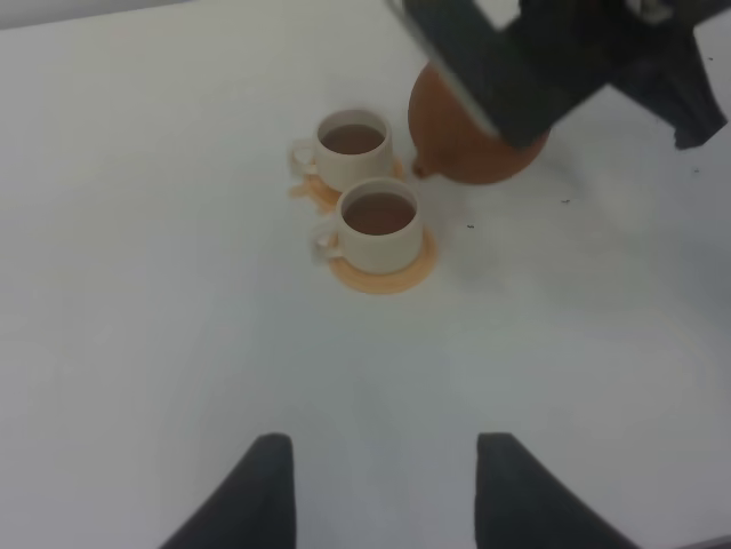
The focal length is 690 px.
The spot at pixel (415, 62) — depth? -> 49.1 cm.
The spot at pixel (329, 18) is how far from the camera? -> 53.3 cm.
The spot at pixel (323, 95) closer than 80 cm to the lens? (Y/N) -> Y.
Distance from camera to the spot at pixel (145, 256): does it exceed 80 cm? (Y/N) -> N.
